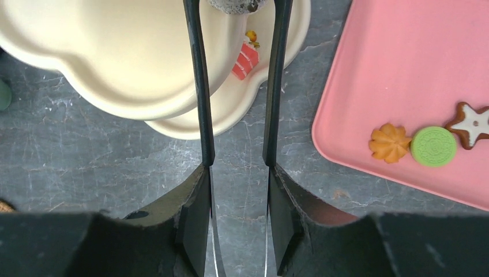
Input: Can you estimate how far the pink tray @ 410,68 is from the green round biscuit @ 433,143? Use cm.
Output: I'd say 8.6 centimetres.
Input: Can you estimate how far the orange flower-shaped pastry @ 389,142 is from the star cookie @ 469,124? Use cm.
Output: I'd say 8.3 centimetres.
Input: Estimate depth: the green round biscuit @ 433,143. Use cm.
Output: Maybe 26.5 centimetres.
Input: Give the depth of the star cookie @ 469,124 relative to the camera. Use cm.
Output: Roughly 26.0 centimetres.
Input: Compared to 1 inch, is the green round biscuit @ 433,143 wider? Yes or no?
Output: Yes.
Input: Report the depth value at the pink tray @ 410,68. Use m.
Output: It's about 0.274 metres away.
